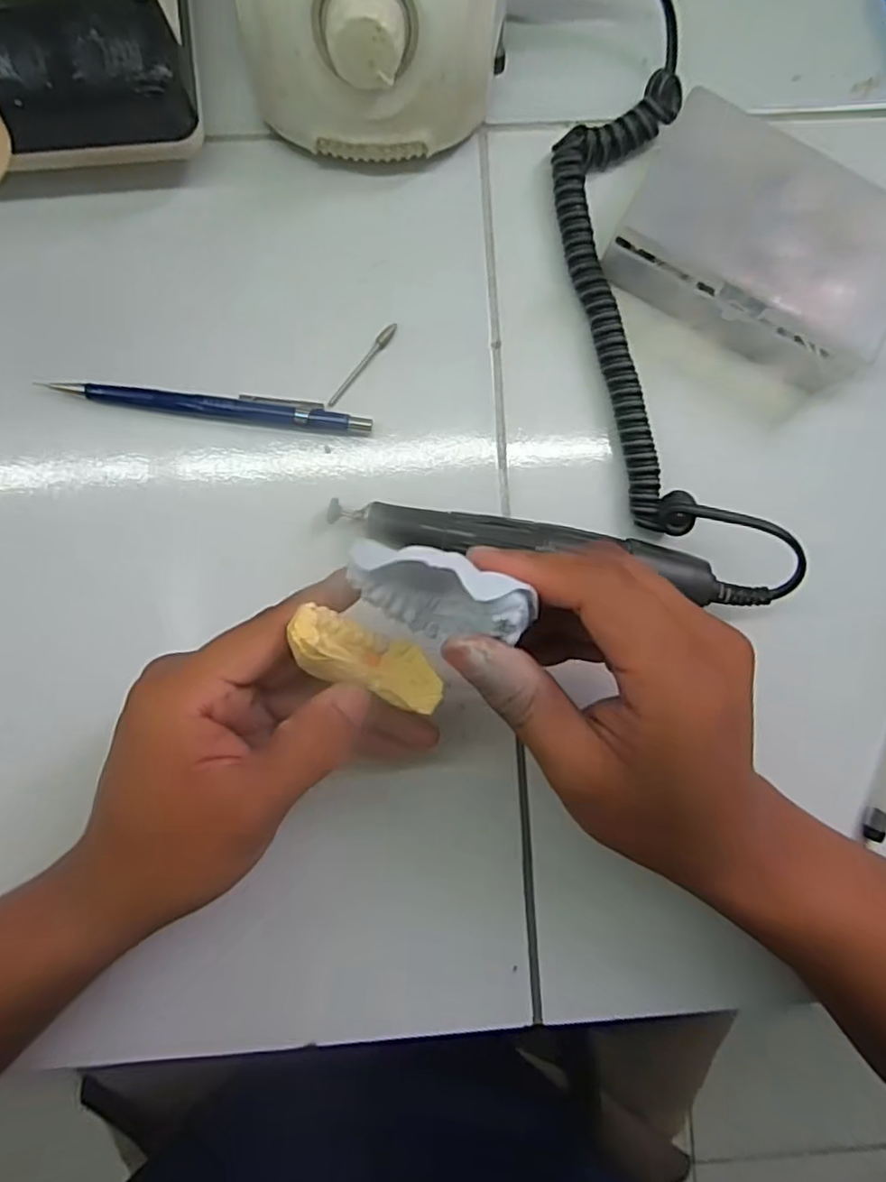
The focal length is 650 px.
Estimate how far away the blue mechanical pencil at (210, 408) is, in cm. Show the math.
Edges: (48, 386), (372, 425)
True size across the view: about 13.9 cm
Size in pixels = sqrt((372 - 48)^2 + (425 - 386)^2) = 326 px
Distance = focal length * true size / size in pixels = 650 * 13.9 / 326 = 27.7 cm
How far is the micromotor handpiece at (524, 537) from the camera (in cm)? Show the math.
Edges: (328, 507), (775, 590)
True size across the view: about 19.1 cm
Size in pixels = sqrt((775 - 328)^2 + (590 - 507)^2) = 455 px
Distance = focal length * true size / size in pixels = 650 * 19.1 / 455 = 27.3 cm
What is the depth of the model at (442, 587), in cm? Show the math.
Edges: (348, 554), (524, 633)
True size across the view: about 6.5 cm
Size in pixels = sqrt((524 - 348)^2 + (633 - 554)^2) = 193 px
Distance = focal length * true size / size in pixels = 650 * 6.5 / 193 = 21.9 cm
